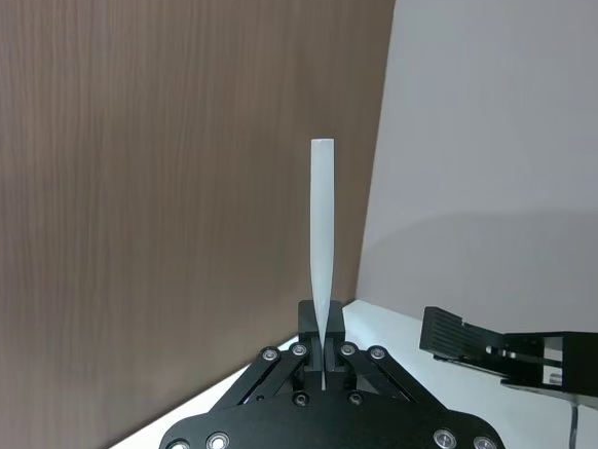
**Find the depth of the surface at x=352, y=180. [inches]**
It's 29.5 in away.

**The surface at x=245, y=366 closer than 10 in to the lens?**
no

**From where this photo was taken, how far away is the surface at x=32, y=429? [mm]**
341 mm.

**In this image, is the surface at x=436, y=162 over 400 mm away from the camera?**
yes

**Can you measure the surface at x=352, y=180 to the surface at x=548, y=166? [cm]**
About 31.8 cm apart.

